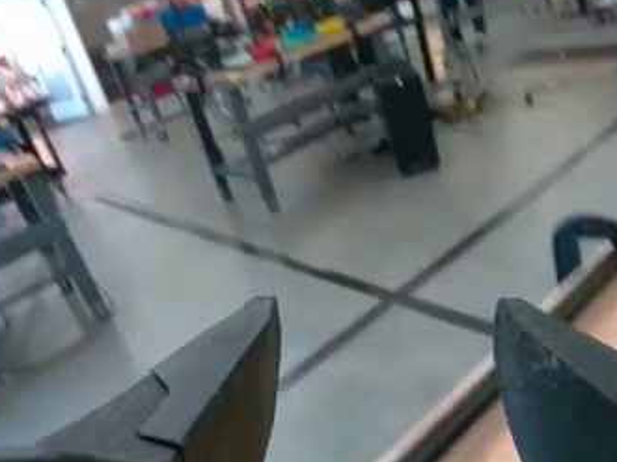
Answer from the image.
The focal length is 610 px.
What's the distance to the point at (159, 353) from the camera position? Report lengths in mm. Maybe 2659mm.
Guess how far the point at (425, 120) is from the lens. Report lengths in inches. Somewhere near 136.7in.
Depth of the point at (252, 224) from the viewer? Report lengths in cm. 369.3cm, roughly.
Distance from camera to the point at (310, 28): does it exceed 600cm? No
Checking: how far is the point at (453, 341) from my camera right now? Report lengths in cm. The camera is 211.4cm from the point at (453, 341).
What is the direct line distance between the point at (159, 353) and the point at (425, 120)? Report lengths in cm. Straight line: 195.0cm.
